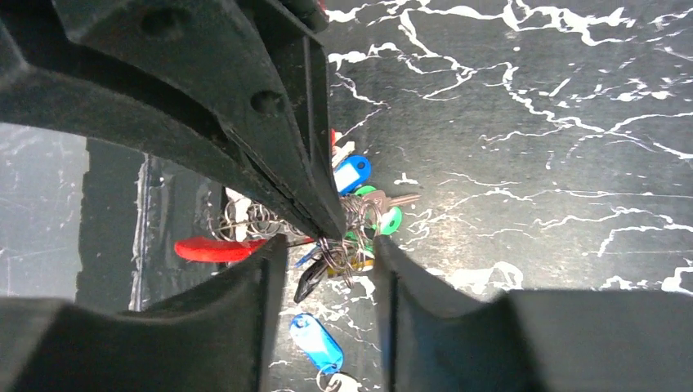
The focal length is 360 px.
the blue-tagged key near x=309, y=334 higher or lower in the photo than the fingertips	Lower.
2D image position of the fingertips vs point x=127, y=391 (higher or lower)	Higher.
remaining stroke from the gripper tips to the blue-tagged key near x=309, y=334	0.9 centimeters.
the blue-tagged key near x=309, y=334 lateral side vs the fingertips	Left.
